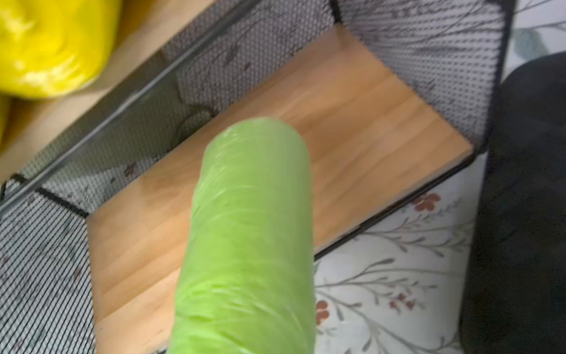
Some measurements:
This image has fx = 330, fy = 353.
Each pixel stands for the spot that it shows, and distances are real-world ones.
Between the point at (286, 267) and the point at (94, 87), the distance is 7.4 cm.
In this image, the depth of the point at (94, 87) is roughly 9.2 cm.
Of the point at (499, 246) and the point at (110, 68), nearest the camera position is the point at (110, 68).
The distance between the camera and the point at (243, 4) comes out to 9.4 cm.
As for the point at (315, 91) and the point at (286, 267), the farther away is the point at (315, 91).
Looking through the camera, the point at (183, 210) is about 25.7 cm away.
